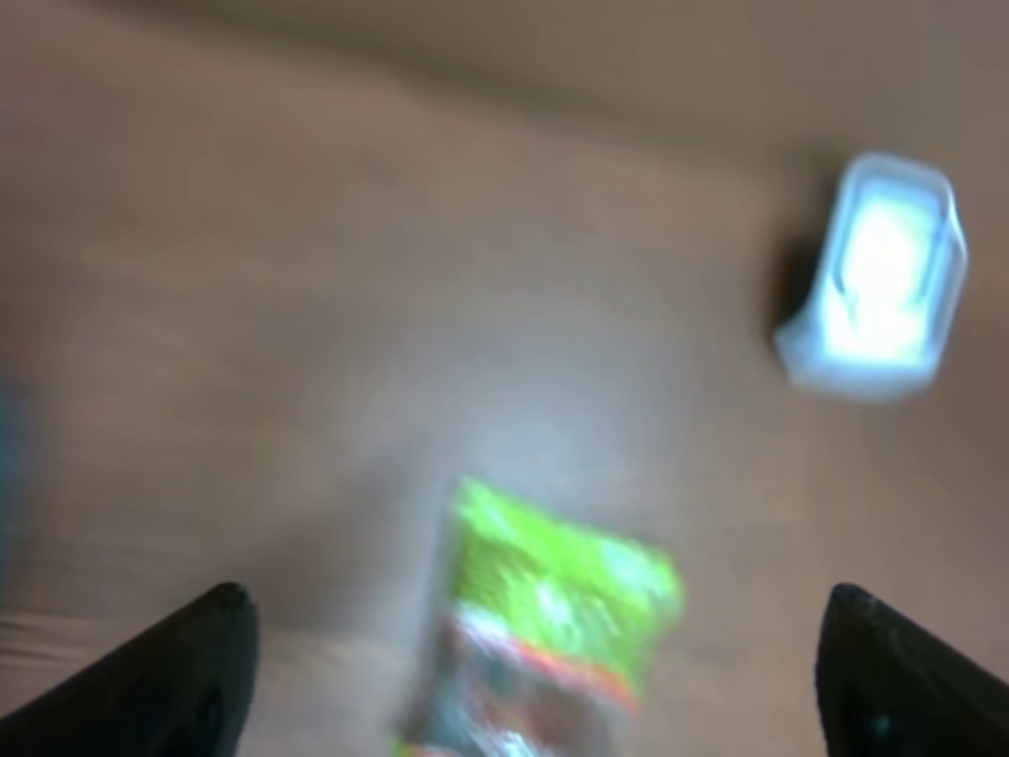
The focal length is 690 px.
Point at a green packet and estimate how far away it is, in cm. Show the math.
Pixel: (568, 591)
Edge pixels: (447, 618), (645, 665)
Size in the image = sqrt((645 - 447)**2 + (665 - 618)**2) = 204 px
Real size ~ 13.7 cm
Depth = focal length * real size / size in the image = 690 * 13.7 / 204 = 46.3 cm
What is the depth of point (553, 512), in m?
0.461
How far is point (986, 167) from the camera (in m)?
0.549
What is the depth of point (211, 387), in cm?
42.7
